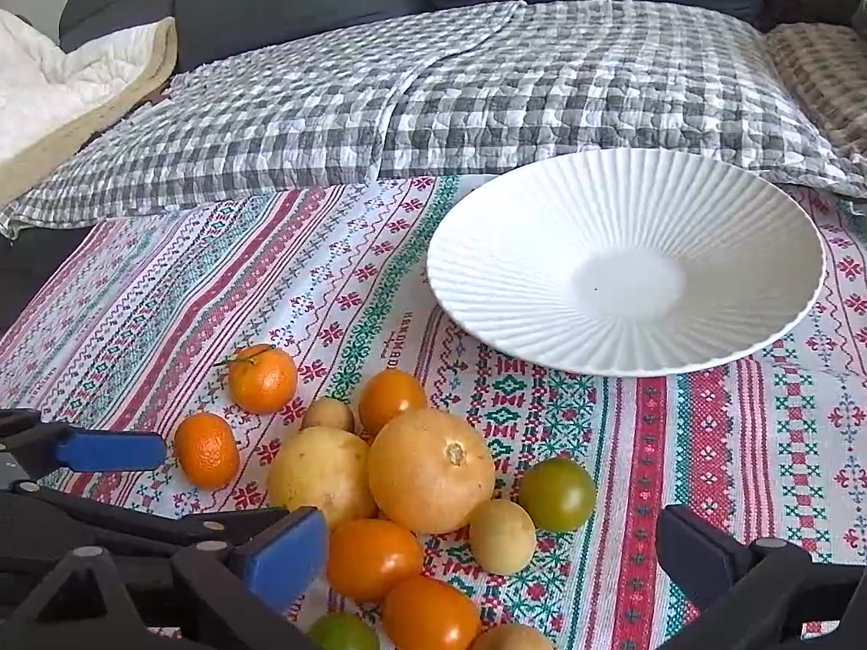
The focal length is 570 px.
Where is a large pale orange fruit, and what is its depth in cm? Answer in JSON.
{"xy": [429, 463], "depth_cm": 21.2}
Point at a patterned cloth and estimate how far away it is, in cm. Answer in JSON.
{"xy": [833, 442], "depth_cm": 22.0}
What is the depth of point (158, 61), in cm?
92.0
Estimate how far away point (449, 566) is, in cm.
21.9
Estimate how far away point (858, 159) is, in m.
0.331
